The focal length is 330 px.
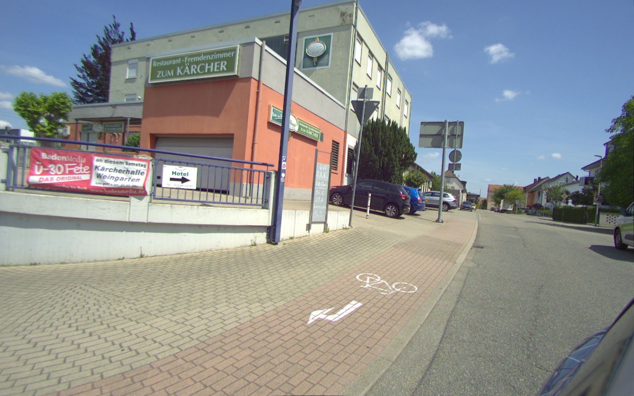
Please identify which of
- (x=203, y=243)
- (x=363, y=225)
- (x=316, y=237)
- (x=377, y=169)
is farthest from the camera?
(x=377, y=169)

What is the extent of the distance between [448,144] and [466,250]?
27.7 feet

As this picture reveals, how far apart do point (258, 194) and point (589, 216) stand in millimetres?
41514

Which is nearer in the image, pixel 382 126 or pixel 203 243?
pixel 203 243

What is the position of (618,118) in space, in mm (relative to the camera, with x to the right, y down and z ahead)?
(20267, -4828, 21702)

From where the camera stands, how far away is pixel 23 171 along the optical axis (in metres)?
5.86

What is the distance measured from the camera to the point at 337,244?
23.9 feet

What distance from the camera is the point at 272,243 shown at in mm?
7066

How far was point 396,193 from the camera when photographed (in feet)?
46.5

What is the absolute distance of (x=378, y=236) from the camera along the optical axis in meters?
8.61

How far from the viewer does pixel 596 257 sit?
334 inches

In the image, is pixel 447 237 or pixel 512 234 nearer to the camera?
pixel 447 237

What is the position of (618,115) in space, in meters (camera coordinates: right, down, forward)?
(20.26, -5.02, 21.72)

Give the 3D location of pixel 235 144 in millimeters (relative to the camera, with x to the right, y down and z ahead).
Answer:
(-2660, -1668, 11332)

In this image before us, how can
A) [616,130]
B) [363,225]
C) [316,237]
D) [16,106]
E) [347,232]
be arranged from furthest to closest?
1. [616,130]
2. [16,106]
3. [363,225]
4. [347,232]
5. [316,237]

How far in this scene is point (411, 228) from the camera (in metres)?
11.4

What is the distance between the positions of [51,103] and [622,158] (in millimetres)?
38257

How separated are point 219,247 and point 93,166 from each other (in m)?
2.63

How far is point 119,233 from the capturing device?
5953mm

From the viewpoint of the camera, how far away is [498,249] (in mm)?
9253

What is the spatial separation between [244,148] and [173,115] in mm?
3789

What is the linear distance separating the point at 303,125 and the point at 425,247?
8.10 m

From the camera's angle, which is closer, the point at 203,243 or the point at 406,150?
the point at 203,243
